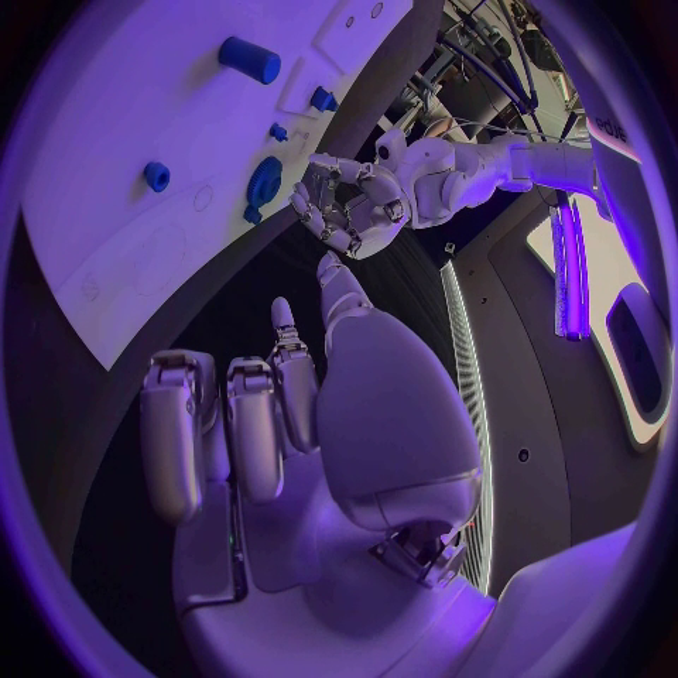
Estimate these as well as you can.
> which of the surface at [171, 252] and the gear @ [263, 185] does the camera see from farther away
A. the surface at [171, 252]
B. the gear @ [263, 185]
B
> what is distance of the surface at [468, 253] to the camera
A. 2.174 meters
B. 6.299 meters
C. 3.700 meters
A
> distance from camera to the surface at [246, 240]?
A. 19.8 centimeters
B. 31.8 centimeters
B
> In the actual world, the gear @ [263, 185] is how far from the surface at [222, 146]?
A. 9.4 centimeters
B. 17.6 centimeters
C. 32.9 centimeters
A
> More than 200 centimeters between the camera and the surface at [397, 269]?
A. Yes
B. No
B
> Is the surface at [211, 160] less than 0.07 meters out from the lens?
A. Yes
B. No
B
